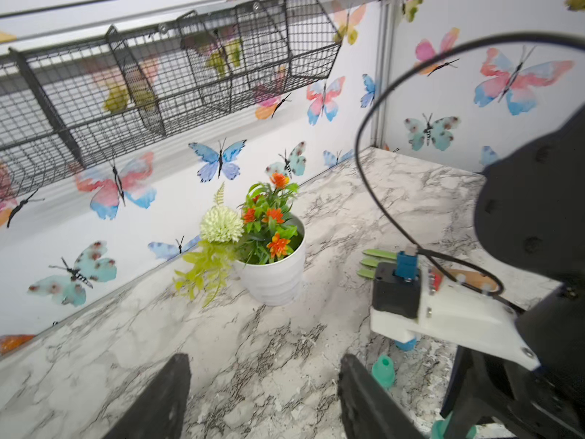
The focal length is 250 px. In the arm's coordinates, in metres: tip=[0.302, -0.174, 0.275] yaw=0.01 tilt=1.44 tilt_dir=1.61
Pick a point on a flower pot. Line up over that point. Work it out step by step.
Flower pot: pixel (272, 281)
Spot straight below the gripper: below the picture
Offset right in the picture ~ -0.012 m
Offset up in the picture ~ 0.205 m
Picture right, in the arm's axes = (cos(yaw), sin(yaw)) = (cos(0.01), sin(0.01)) = (1.000, 0.010)
Picture up, in the arm's axes = (-sin(yaw), cos(yaw)) = (-0.010, 1.000)
Move = offset right * picture right + offset up * picture up = -0.012 * (1.000, 0.010) + 0.205 * (-0.010, 1.000) = (-0.014, 0.205) m
Goal = tip + move = (0.302, -0.174) + (-0.014, 0.205) = (0.288, 0.031) m
Length of the move = sqrt((-0.014)**2 + 0.205**2) = 0.205 m
Already lined up (within 0.02 m)? 0.205 >= 0.02, so no
